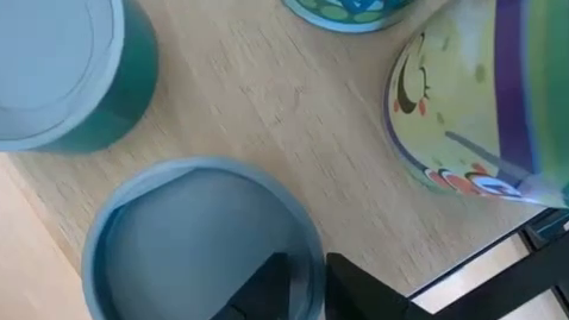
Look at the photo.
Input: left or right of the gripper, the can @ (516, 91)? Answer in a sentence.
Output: Aligning the TCP with the can @ (516, 91) requires a shift to the right.
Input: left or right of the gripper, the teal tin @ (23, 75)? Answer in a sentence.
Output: Aligning the TCP with the teal tin @ (23, 75) requires a shift to the left.
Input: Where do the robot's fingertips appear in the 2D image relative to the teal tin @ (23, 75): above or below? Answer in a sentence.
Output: The robot's fingertips appear below the teal tin @ (23, 75) in the 2D image.
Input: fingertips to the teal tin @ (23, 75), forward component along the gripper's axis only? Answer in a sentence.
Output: In the pointing direction, the distance still to close between the jaws and the teal tin @ (23, 75) is 0.012 m.
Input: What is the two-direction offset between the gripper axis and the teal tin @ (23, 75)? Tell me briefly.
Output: Go 0.075 m to the left and 0.054 m up.
